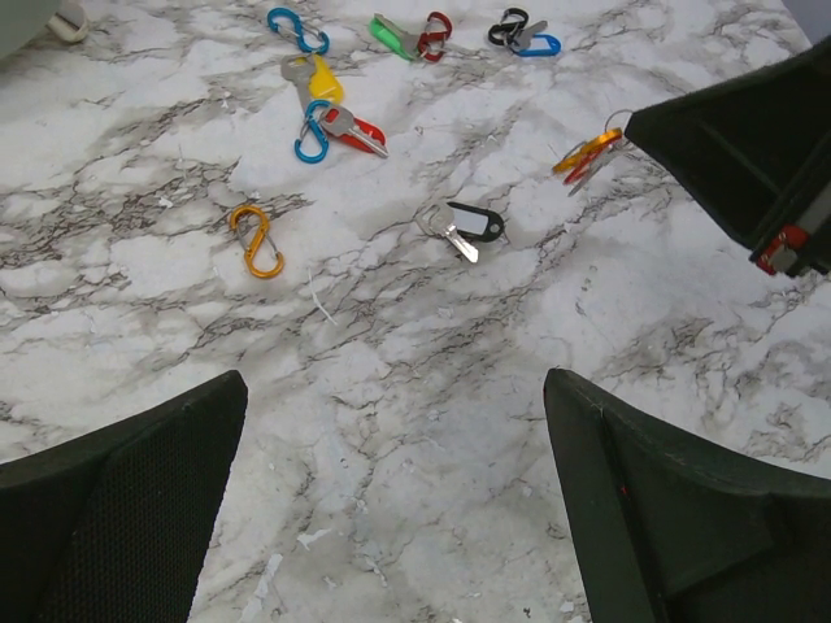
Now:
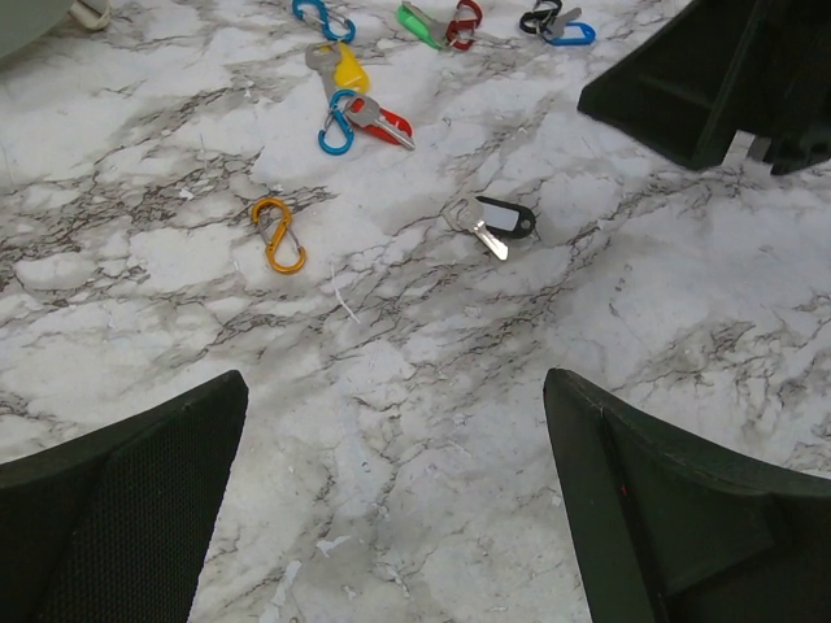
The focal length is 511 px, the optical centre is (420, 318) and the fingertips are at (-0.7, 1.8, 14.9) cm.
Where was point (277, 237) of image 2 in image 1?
[255, 243]
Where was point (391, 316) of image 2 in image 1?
[367, 317]
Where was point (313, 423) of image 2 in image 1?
[293, 422]
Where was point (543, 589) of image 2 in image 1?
[515, 575]
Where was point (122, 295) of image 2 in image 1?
[104, 301]
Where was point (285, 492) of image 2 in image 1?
[266, 489]
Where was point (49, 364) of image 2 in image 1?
[32, 369]
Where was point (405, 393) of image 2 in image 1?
[381, 392]
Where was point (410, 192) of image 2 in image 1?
[384, 199]
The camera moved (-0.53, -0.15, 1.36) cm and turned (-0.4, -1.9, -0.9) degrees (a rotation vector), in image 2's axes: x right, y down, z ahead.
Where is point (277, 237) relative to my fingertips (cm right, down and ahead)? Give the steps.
Match in image 1: (255, 243)
Lens distortion: small
With the camera's turn undone = (255, 243) rotated by (0.4, 1.9, 0.9) degrees = (275, 238)
Disparity in x = 275 - 277 = -2 px, too small to triangulate
Depth ≈ 30.9 cm
Right of the camera = (x - centre x) · depth / focal length = (277 - 420) · 30.9 / 511 = -8.6 cm
Down from the camera = (y - centre y) · depth / focal length = (237 - 318) · 30.9 / 511 = -4.9 cm
From the fingertips = (right, down, depth) - fingertips = (-8.6, -4.9, 30.9) - (-0.7, 1.8, 14.9) = (-7.9, -6.7, 16.0) cm
If I closed now, would that point be between the fingertips? no
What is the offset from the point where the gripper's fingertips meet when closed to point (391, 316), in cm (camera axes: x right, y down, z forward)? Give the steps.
Match in image 1: (367, 317)
Lens distortion: small
With the camera's turn undone = (367, 317) rotated by (0.4, 1.9, 0.9) degrees = (384, 313)
Disparity in x = 384 - 391 = -7 px, too small to triangulate
Depth ≈ 31.3 cm
Right of the camera = (x - centre x) · depth / focal length = (391 - 420) · 31.3 / 511 = -1.8 cm
Down from the camera = (y - centre y) · depth / focal length = (316 - 318) · 31.3 / 511 = -0.1 cm
From the fingertips = (right, down, depth) - fingertips = (-1.8, -0.1, 31.3) - (-0.7, 1.8, 14.9) = (-1.1, -1.9, 16.4) cm
If I closed now, would that point be between the fingertips? no
